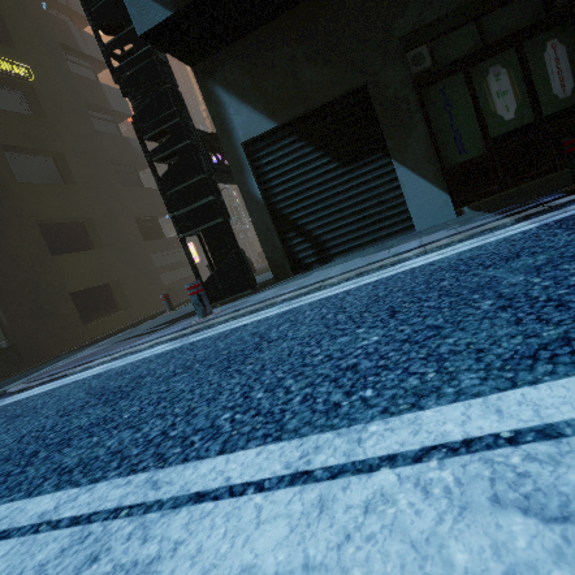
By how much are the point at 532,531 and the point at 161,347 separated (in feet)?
15.7

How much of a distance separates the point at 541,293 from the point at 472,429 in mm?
1066

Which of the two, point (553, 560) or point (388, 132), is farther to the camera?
point (388, 132)

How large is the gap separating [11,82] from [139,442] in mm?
21451

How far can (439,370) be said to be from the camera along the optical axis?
56.1 inches

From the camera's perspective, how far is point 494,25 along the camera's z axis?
247 inches

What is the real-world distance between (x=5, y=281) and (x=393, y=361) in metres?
16.2

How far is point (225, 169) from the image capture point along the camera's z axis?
9.44 metres

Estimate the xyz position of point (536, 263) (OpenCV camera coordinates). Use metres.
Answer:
(1.40, -0.13, 2.30)

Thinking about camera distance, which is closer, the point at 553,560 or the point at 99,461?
the point at 553,560

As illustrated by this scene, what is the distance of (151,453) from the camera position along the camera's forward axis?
171cm

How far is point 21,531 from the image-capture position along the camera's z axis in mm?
1451

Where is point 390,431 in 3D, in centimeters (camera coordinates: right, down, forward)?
(29, 41, 115)

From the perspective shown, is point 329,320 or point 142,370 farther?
point 142,370

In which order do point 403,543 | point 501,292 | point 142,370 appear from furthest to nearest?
point 142,370 > point 501,292 > point 403,543

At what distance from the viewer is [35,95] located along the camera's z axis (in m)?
18.8

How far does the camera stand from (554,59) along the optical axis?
6.20m

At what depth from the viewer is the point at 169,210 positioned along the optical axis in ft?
26.0

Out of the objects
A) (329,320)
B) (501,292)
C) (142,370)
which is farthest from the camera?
(142,370)

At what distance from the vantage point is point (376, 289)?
11.2 ft

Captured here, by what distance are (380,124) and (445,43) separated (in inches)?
59.9

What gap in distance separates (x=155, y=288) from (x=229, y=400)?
20.8 meters

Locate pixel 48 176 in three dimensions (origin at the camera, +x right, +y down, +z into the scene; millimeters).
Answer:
(-10360, -4811, 18573)
